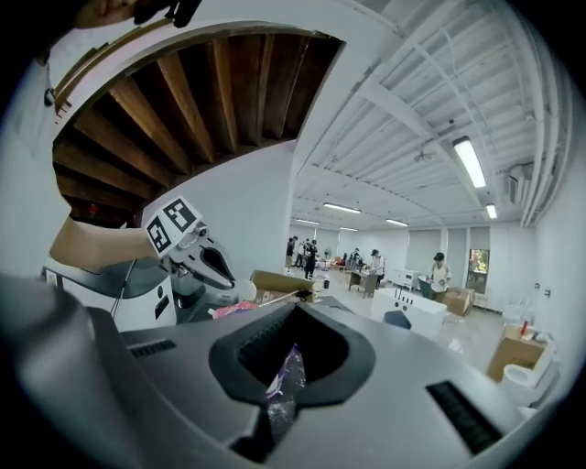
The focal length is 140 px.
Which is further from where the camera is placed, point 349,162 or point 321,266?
point 321,266

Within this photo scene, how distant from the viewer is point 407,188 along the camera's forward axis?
238.6cm

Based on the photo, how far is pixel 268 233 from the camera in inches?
63.46

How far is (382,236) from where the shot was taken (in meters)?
5.014

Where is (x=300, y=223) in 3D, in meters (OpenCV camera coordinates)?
(0.168, -0.437, 5.153)

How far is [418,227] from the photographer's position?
4.191m

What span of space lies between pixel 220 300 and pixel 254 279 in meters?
0.339

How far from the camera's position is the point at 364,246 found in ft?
17.135

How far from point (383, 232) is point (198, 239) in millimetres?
6039

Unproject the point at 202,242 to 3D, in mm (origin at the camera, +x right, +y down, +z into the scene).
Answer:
(-183, 15, 240)

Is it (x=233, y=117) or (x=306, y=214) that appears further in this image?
(x=306, y=214)

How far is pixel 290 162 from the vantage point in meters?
1.645

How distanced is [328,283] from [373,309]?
182.9 cm

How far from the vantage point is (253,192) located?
151.1 centimetres

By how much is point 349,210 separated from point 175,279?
149.81 inches

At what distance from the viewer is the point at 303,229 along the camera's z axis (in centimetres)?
525.2

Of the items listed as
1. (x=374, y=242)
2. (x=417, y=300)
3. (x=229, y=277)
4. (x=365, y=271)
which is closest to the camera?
(x=229, y=277)
